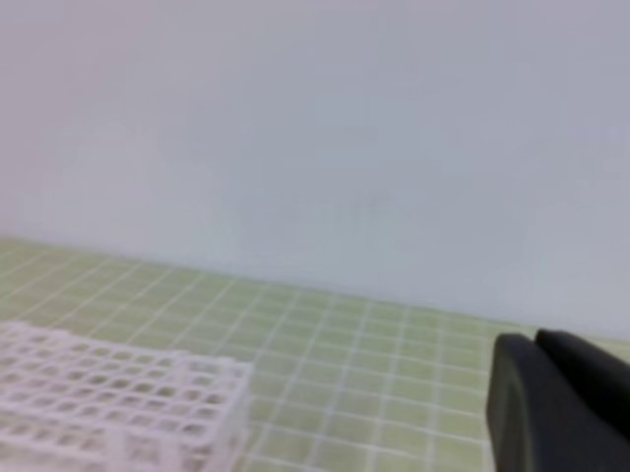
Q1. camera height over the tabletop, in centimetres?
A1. It's 33.8 centimeters up.

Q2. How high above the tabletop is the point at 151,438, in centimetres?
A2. It's 6.3 centimeters up.

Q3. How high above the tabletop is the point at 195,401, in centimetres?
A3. It's 6.9 centimeters up.

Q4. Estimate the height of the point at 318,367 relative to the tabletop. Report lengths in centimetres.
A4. Its height is 0.0 centimeters.

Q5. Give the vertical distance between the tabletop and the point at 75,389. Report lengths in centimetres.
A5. It's 6.5 centimeters up.

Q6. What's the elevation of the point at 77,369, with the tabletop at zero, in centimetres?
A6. It's 6.8 centimeters up.

